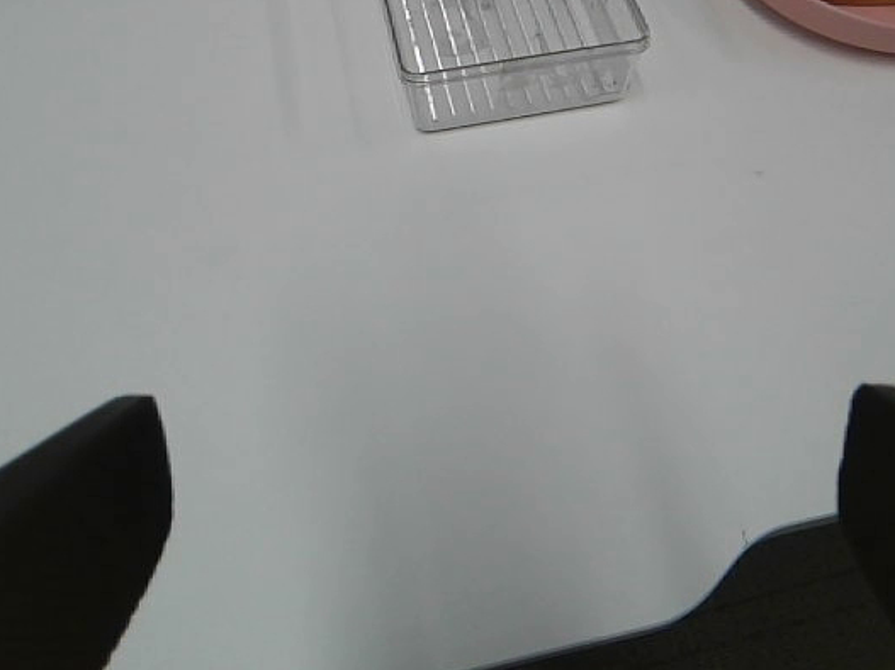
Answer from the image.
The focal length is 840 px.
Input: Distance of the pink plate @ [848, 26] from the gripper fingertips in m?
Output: Around 0.444 meters
